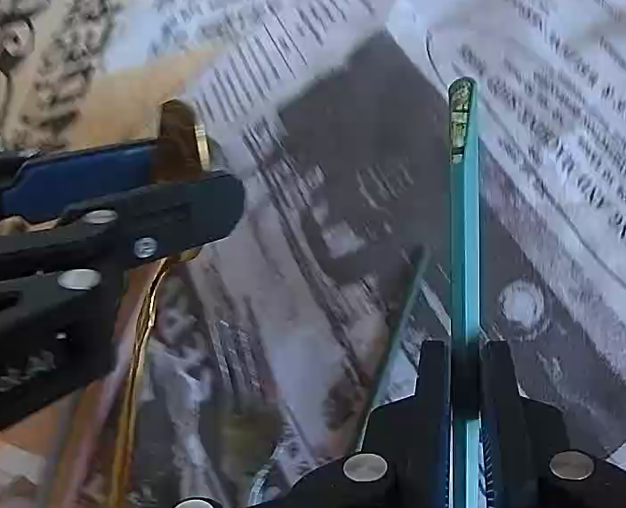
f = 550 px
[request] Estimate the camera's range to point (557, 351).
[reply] The camera is 5.6 inches from point (557, 351).
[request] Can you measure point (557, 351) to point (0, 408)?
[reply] Close to 5.4 inches.
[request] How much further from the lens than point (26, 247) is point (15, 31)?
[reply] 11.1 inches.
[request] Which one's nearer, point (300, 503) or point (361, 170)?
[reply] It's point (300, 503).
